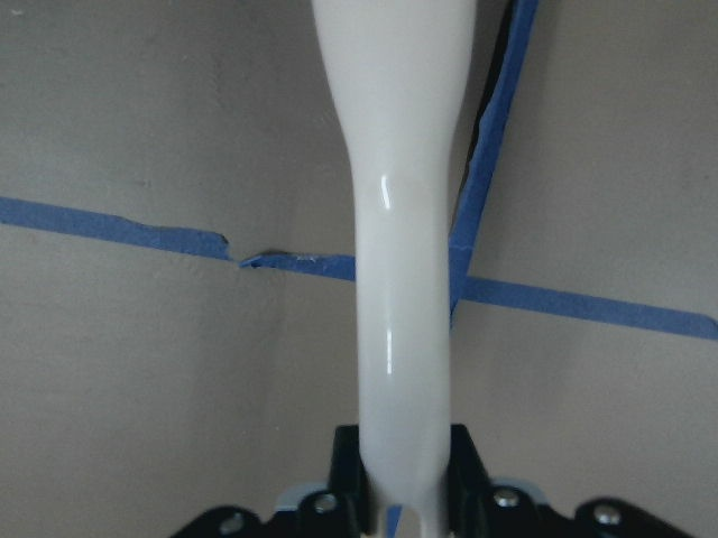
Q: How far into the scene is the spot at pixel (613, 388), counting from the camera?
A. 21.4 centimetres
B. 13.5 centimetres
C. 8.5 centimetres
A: A
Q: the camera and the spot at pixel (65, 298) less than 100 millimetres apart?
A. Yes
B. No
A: B
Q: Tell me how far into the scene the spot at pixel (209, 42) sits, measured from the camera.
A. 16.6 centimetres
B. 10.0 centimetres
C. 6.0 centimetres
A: A
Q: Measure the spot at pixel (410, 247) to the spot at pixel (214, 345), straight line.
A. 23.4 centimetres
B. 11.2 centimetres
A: B
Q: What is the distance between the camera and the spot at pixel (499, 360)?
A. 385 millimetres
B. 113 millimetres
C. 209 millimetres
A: C
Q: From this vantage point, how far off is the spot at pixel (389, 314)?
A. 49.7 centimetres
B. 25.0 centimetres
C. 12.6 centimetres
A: C
